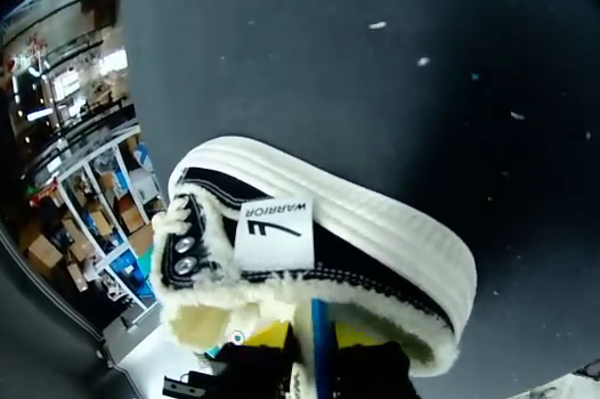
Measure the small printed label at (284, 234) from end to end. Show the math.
Real size ≈ 3.6 cm
Edge pixels: (236, 236), (312, 233)
Apparent size = sqrt((312 - 236)^2 + (236 - 233)^2) = 76 px
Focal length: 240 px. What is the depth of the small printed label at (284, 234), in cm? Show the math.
Depth = focal length * real size / apparent size = 240 * 3.6 / 76 = 11.4 cm
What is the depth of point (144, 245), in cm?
183.2
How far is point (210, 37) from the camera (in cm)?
11.8
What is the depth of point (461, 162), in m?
0.078
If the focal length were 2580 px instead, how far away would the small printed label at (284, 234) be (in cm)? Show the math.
Depth = focal length * real size / apparent size = 2580 * 3.6 / 76 = 122.2 cm
